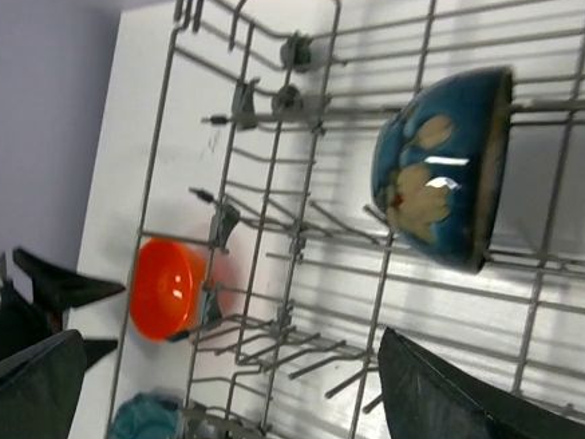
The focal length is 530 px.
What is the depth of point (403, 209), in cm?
30.3
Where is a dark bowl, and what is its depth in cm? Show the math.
Pixel: (438, 166)
Edges: (422, 252), (454, 74)
Span in pixels = √((454 - 422)² + (252 - 74)²) = 181 px
Real span ≈ 10.0 cm
Distance from the camera = focal length × real span / span in pixels = 530 × 10.0 / 181 = 29.3 cm
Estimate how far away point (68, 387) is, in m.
0.137
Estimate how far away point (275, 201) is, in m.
0.532
